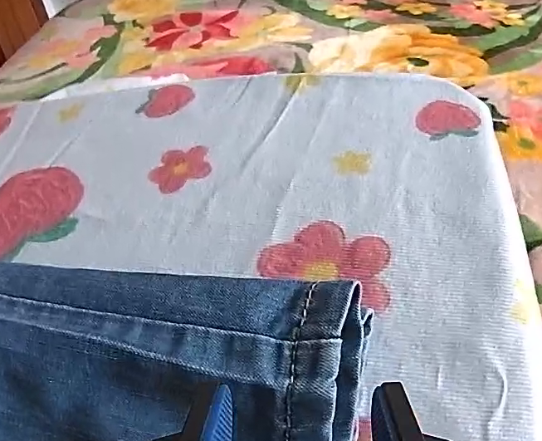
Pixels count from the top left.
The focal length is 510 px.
in the picture how much farther away pixel (168, 256) is than pixel (487, 334) Roughly 0.053 m farther from the camera.
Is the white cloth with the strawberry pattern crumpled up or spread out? It is spread out mostly flat, with a few light wrinkles.
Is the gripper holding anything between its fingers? No, the gripper's fingers are apart and do not appear to be gripping anything.
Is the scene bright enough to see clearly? Yes, the scene is well lit, and the patterns and stitching are easy to see.
